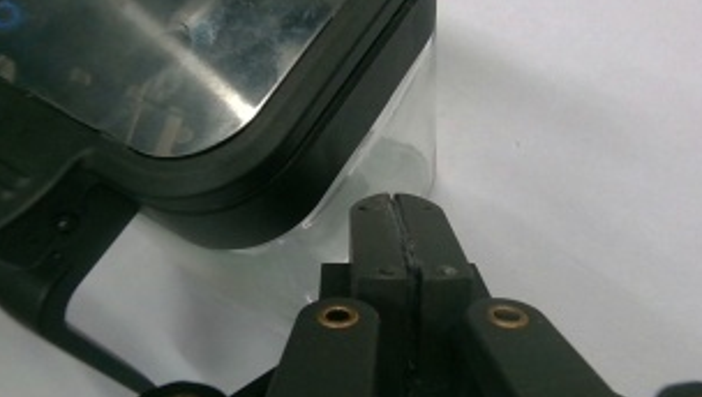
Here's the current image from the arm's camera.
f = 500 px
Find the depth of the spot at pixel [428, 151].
Approximately 0.162 metres.
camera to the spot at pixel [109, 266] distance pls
Approximately 0.166 metres.
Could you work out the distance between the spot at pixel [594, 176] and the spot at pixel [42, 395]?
Approximately 0.180 metres.
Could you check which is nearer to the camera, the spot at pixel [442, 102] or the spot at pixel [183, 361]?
The spot at pixel [183, 361].
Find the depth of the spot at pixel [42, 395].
Approximately 0.149 metres.
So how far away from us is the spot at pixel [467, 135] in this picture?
Approximately 0.168 metres.
